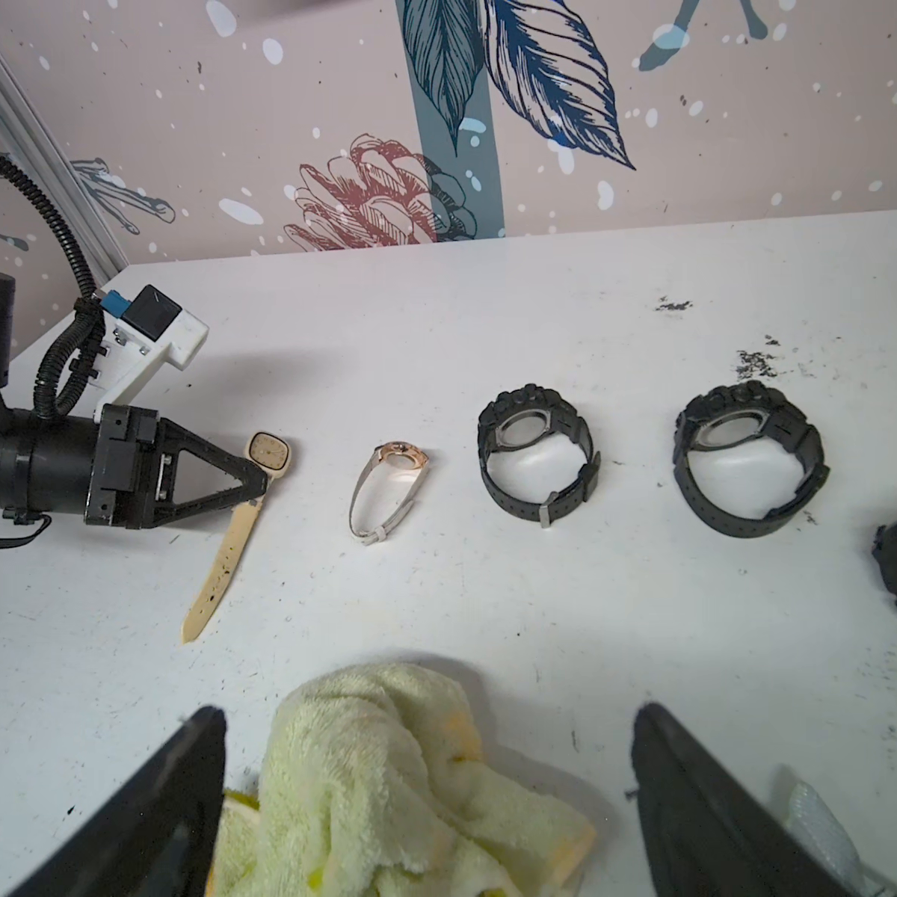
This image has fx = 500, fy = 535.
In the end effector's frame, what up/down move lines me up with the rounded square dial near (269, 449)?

down: 8.6 cm

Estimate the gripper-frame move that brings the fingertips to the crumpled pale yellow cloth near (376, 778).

left: 1.8 cm; down: 7.7 cm; forward: 3.9 cm

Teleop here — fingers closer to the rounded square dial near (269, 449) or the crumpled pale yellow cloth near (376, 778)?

the crumpled pale yellow cloth

